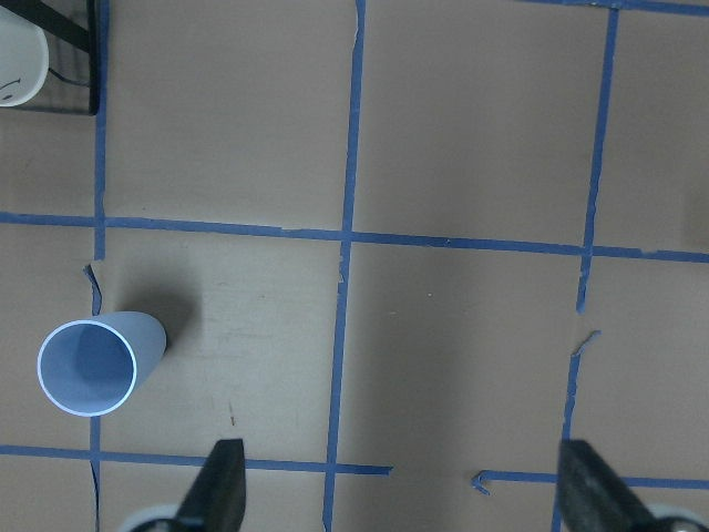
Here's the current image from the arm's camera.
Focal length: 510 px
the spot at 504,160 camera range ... 500 millimeters.
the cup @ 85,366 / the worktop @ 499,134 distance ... 440 millimeters.
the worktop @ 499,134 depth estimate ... 497 millimeters.
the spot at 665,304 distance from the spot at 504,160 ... 219 millimeters.
